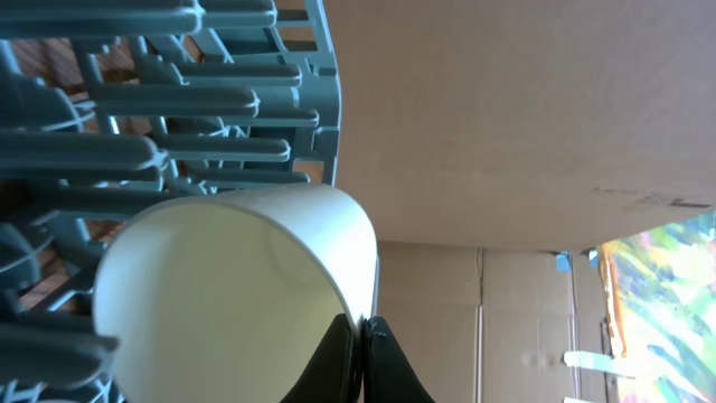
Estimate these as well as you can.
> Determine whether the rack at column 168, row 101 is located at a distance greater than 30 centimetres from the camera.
Nope.
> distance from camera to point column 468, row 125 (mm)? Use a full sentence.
The distance from the camera to point column 468, row 125 is 505 millimetres.
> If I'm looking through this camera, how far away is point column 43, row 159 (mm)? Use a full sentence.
The distance between the lens and point column 43, row 159 is 104 millimetres.
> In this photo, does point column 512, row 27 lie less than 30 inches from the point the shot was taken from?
Yep.
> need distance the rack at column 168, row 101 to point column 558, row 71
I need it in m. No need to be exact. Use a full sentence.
The Euclidean distance from the rack at column 168, row 101 to point column 558, row 71 measures 0.38 metres.
